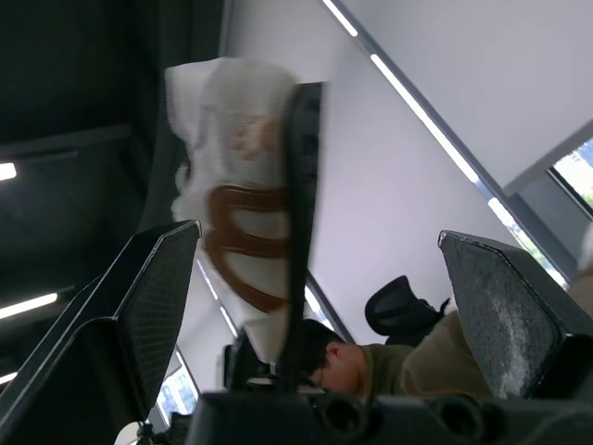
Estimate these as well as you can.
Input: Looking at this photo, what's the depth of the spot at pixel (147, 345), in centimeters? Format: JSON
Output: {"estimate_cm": 7.1}
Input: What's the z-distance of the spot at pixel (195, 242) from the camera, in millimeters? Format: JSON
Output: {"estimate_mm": 104}
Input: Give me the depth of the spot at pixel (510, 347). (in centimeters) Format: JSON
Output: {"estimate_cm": 7.4}
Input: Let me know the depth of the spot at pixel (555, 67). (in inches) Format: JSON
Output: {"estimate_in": 36.2}
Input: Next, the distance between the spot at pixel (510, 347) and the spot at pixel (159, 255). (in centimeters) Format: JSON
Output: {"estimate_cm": 7.6}
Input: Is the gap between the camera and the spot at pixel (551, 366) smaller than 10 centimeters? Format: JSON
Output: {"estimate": true}
